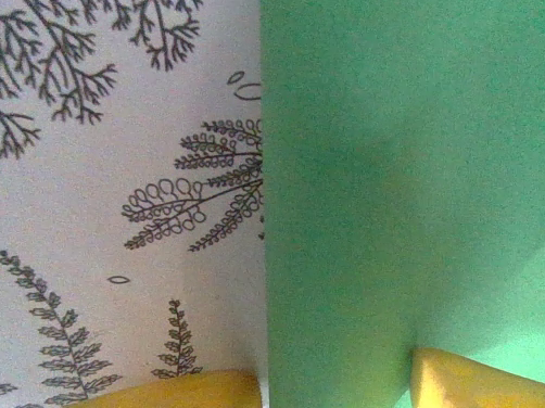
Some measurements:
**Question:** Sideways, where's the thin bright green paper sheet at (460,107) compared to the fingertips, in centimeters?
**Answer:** right: 2.4 centimeters

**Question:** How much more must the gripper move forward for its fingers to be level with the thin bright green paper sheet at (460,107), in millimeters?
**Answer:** 6 millimeters

